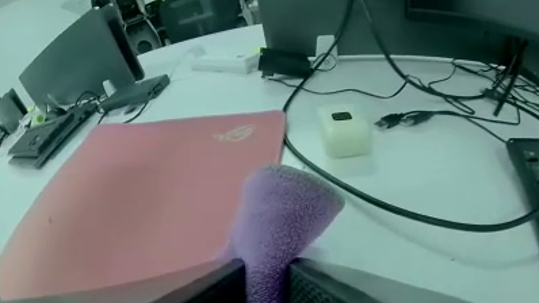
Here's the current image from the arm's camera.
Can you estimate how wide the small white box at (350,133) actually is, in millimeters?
Just about 51 mm.
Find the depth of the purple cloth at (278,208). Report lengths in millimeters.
It's about 100 mm away.
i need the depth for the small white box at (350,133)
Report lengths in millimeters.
The small white box at (350,133) sits about 189 mm away.
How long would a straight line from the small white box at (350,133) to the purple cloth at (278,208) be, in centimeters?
Roughly 12.6 cm.
